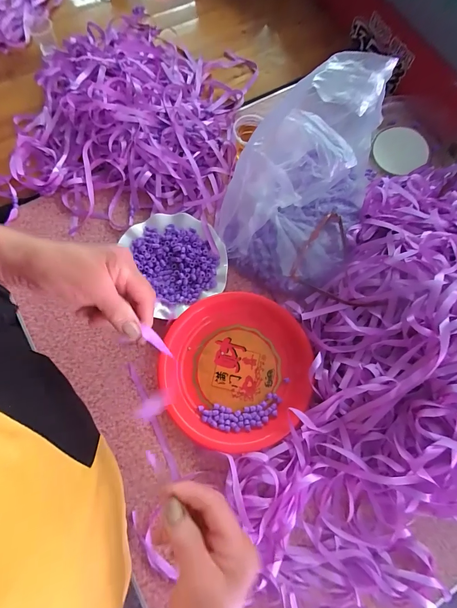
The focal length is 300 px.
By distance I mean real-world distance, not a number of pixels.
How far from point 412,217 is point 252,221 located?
0.255 meters

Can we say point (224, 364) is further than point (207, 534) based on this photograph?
Yes

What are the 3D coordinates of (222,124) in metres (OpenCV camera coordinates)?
(-0.012, -0.362, 0.602)

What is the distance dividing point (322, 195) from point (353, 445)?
0.388m

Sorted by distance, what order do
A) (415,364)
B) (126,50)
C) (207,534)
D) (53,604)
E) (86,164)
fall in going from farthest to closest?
(126,50) → (86,164) → (415,364) → (207,534) → (53,604)

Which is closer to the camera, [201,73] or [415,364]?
[415,364]

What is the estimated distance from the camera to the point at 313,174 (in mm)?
494

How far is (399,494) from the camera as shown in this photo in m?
0.392

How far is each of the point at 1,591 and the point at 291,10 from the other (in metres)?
1.084

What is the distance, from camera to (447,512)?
399 millimetres

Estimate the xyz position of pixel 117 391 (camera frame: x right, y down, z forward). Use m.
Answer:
(-0.172, 0.136, 0.465)

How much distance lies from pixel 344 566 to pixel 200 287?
1.446ft

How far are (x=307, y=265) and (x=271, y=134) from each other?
0.206 metres

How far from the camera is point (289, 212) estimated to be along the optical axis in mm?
499

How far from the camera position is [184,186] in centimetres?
55.0

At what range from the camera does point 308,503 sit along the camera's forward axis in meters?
0.427

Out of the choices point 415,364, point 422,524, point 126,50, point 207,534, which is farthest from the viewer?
point 126,50

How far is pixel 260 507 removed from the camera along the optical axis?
0.410m

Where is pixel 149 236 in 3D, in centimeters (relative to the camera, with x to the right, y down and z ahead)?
(-13.5, -11.5, 51.2)

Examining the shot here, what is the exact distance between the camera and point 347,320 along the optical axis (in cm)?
44.0

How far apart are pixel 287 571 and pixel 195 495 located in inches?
10.25

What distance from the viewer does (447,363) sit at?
1.195 ft

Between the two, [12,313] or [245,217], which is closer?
[12,313]
